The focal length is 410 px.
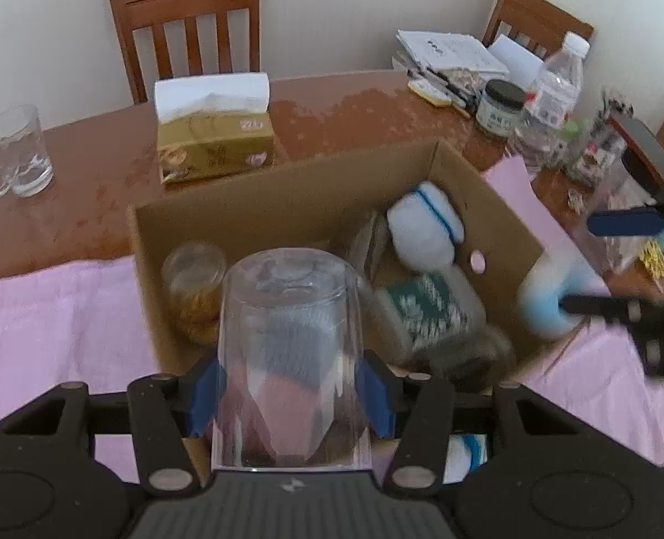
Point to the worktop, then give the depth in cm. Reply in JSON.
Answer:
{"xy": [341, 110], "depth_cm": 57.3}

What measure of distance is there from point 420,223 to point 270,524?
341 mm

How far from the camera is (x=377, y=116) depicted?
0.575m

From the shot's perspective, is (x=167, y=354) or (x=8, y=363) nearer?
(x=167, y=354)

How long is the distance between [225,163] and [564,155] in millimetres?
491

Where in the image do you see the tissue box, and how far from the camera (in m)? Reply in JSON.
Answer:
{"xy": [213, 140], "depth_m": 0.413}

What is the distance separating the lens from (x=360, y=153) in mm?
341

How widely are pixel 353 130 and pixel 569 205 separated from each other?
326 mm

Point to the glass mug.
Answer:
(14, 154)

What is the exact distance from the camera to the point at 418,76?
2.183 feet

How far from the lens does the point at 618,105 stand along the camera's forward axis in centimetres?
45.2

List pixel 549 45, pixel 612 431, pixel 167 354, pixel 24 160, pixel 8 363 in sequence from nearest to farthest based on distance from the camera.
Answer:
pixel 167 354, pixel 8 363, pixel 612 431, pixel 24 160, pixel 549 45

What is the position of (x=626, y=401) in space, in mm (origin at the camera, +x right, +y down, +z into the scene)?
(312, 138, 336)

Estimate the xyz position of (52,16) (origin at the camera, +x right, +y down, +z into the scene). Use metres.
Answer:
(-0.656, -0.613, 0.683)

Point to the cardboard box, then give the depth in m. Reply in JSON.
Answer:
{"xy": [274, 207], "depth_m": 0.342}

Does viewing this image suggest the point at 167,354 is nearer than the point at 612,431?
Yes

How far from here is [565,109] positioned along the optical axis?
0.424m

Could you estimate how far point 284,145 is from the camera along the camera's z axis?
0.507m

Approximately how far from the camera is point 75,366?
29.1cm

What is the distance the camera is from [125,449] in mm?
262

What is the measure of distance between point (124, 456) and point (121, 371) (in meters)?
0.073
